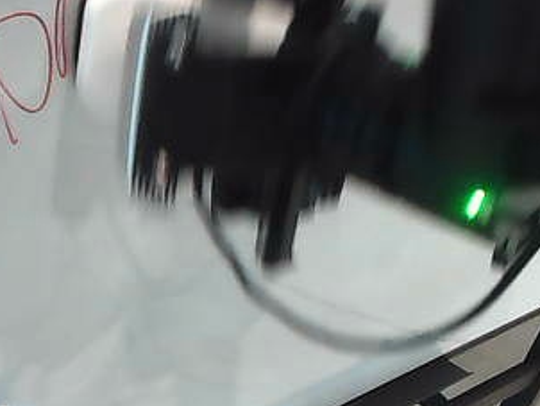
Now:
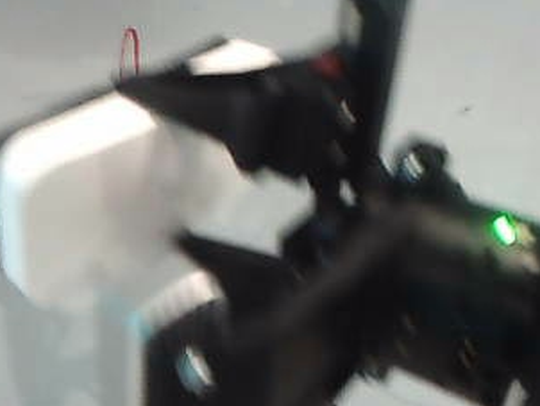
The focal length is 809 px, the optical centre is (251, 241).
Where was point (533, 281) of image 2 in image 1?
moved
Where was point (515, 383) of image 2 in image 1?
moved
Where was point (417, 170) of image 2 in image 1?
moved
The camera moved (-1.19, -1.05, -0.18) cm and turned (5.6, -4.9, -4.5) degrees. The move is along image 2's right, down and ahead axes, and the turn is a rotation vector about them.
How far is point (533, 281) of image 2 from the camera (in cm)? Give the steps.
In image 1: it moved, so can't triangulate
Depth ≈ 21.3 cm
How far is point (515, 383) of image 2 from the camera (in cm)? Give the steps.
In image 1: it moved, so can't triangulate
Depth ≈ 22.2 cm
